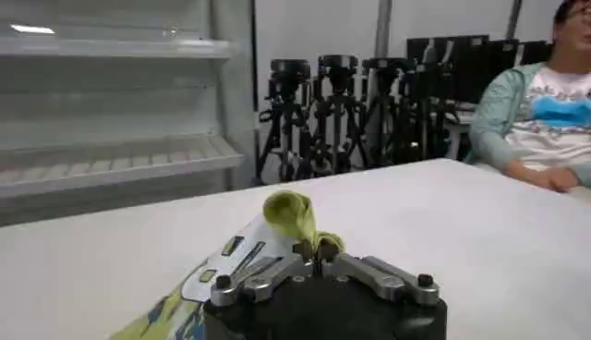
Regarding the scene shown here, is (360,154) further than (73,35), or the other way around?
(360,154)

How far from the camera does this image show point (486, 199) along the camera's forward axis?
0.589 metres

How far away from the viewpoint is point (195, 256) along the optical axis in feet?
1.329

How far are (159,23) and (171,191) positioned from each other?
68.7cm

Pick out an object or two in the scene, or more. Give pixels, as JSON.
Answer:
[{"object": "T-shirt", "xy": [180, 309]}]

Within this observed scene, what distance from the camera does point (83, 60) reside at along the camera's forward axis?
1.096m

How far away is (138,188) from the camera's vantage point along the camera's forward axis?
127.9cm

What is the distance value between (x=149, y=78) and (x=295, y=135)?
0.625 meters

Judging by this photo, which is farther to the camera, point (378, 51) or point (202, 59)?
point (378, 51)

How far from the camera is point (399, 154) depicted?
1.469m

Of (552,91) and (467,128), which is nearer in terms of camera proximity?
(552,91)

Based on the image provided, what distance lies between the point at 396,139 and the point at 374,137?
0.177 m

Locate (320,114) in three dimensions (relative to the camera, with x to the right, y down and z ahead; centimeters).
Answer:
(10.3, -25.2, 129.0)

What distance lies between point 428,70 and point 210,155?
1190 millimetres

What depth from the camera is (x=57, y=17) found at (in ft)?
3.469

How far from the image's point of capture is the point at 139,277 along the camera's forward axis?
0.362m

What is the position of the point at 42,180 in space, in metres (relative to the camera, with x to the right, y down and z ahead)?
(-0.705, 0.019, 0.841)

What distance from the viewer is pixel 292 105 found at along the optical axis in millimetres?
1241
